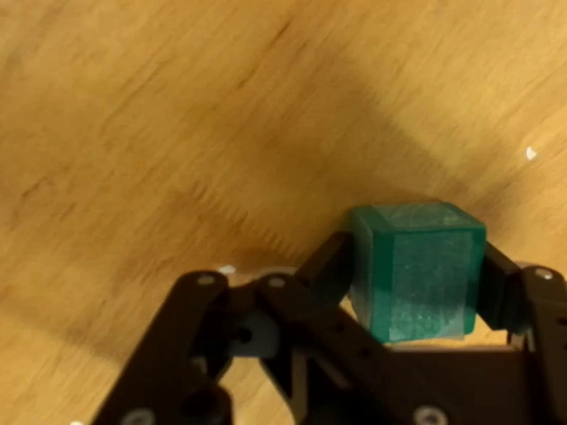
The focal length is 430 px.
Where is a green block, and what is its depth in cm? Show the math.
Location: (419, 239)
Edges: (356, 272), (480, 272)
Size in the image = 480 − 356 = 124 px
Physical size ≈ 4.0 cm
Distance = focal length × physical size / size in the image = 430 × 4.0 / 124 = 13.9 cm
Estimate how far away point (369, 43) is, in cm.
13.7
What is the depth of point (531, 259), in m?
0.180
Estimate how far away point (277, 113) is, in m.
0.139
